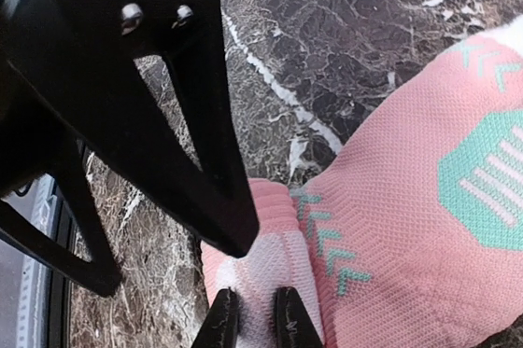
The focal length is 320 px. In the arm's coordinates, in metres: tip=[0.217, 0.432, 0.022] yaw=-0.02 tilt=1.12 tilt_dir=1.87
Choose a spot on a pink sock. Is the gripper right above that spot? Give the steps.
Pink sock: pixel (430, 225)
Spot straight below the gripper: (257, 303)
Error right in the picture ≈ 0.056 m
Error up in the picture ≈ 0.017 m
Picture right, in the arm's axes = (cos(yaw), sin(yaw)) = (cos(-0.02), sin(-0.02)) = (1.000, -0.020)
Picture up, in the arm's axes = (-sin(yaw), cos(yaw)) = (0.020, 1.000)
Move = error right * picture right + error up * picture up = 0.056 * (1.000, -0.020) + 0.017 * (0.020, 1.000) = (0.056, 0.016) m
New position = tip + move = (0.217, 0.432) + (0.056, 0.016) = (0.273, 0.448) m
Length of the move = sqrt(0.056^2 + 0.016^2) = 0.058 m
Lined up (within 0.02 m)? 0.058 >= 0.02, so no
